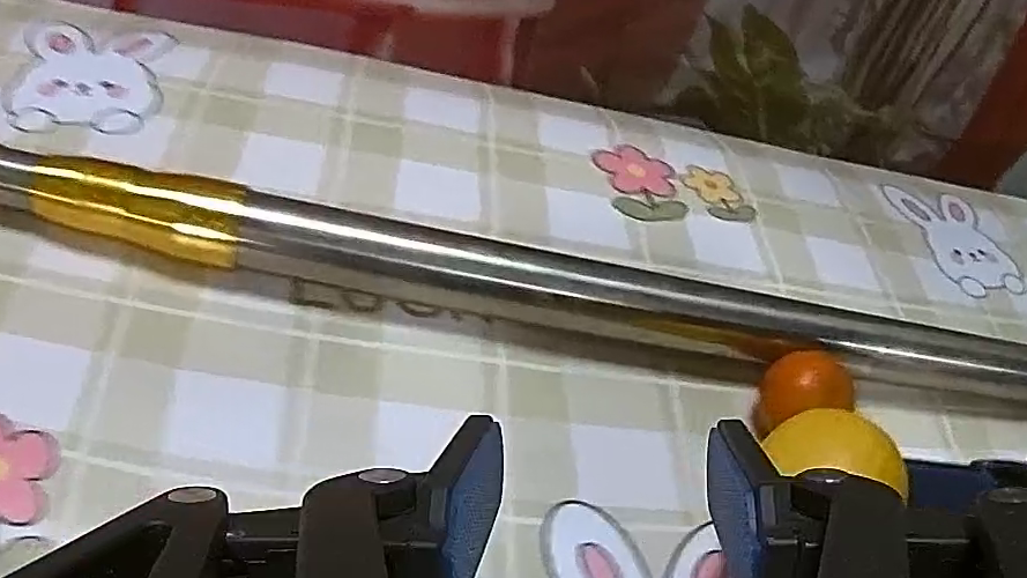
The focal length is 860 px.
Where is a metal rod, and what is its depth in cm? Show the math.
Location: (201, 221)
Endpoints: (484, 314), (499, 240)
Span in the image = √((499 − 484)² + (314 − 240)²) = 76 px
Actual span ≈ 2.6 cm
Depth = focal length × actual span ÷ span in the image = 860 × 2.6 ÷ 76 = 29.4 cm
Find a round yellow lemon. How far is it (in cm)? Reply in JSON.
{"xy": [824, 435], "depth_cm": 25.5}
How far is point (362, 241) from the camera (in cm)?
28.6
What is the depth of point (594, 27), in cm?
62.8
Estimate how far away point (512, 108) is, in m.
0.421
